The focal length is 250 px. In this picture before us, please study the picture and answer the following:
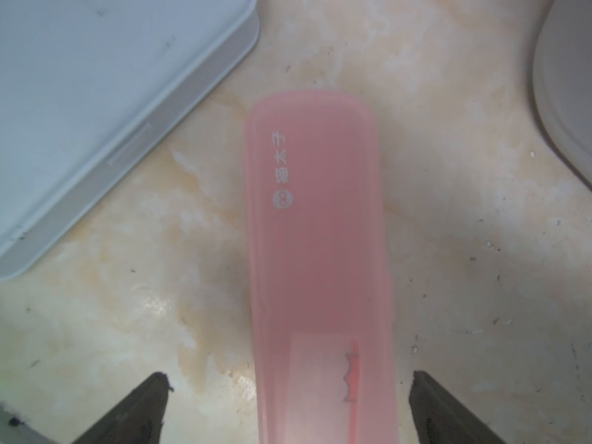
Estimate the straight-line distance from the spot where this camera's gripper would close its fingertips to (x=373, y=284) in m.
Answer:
0.076

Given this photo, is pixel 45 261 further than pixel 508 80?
No

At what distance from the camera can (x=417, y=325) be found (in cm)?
15.5

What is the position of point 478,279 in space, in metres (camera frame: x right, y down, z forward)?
(0.117, 0.035, 0.161)

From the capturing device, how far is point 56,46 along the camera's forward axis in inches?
4.54

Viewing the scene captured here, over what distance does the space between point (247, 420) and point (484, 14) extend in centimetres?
28.4

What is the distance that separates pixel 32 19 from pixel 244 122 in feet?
0.334

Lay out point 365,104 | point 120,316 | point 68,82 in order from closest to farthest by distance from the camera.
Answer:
point 68,82 < point 120,316 < point 365,104

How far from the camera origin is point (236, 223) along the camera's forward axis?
14.7cm

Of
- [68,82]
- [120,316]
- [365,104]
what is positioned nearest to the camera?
[68,82]

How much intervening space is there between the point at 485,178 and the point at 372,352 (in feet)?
0.417

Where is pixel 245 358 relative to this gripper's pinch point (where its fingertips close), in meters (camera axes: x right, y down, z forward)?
(-0.028, 0.021, 0.049)

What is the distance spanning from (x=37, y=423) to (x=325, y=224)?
0.185 meters

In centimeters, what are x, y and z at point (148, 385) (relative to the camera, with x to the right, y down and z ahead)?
(-4.9, 5.1, 8.0)

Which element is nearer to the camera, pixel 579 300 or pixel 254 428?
pixel 254 428

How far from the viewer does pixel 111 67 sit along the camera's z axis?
0.117 m

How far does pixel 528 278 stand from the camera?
16.4 cm

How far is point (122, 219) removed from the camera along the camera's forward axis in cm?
14.0

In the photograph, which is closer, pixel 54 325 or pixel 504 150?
pixel 54 325

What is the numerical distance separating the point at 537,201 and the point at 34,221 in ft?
0.933

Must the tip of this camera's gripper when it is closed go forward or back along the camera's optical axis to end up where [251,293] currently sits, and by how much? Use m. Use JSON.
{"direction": "forward", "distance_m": 0.051}

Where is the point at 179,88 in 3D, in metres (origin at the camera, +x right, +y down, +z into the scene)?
(-0.058, -0.061, 0.123)

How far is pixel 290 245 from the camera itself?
0.144 meters

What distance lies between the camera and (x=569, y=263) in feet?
0.551

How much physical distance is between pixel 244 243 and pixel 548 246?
199mm

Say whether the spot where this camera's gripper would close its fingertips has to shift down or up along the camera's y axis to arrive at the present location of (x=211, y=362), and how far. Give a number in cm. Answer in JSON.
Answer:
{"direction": "down", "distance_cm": 2.2}

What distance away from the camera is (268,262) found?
0.468ft
